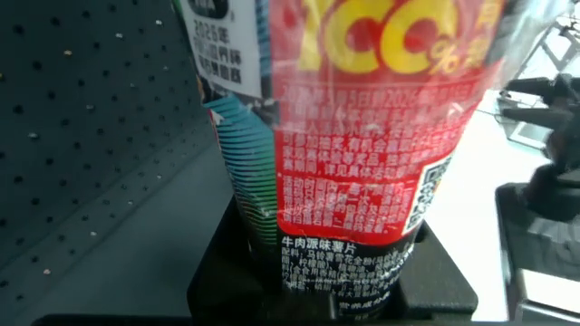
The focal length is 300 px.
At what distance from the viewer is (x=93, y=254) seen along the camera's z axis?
1.006 feet

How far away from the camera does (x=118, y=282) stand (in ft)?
0.949

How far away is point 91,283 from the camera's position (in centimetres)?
28.6

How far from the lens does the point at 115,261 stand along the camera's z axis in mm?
305
